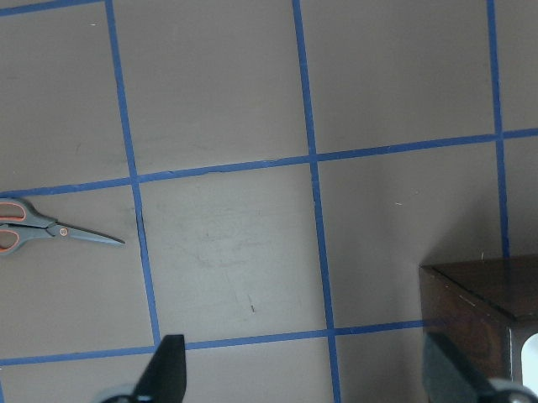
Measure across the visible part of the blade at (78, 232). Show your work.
Actual size ~ 10.0 cm
Edges: (47, 228), (119, 239)
Size in pixels = sqrt((119 - 47)**2 + (239 - 228)**2) = 73 px
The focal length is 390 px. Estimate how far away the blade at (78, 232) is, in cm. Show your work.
Distance from the camera = focal length * actual size / size in pixels = 390 * 10.0 / 73 = 53.4 cm
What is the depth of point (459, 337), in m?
0.413
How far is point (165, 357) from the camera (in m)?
0.126
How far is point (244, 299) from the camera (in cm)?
53.5
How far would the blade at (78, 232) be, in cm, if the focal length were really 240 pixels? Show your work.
Distance from the camera = focal length * actual size / size in pixels = 240 * 10.0 / 73 = 32.9 cm
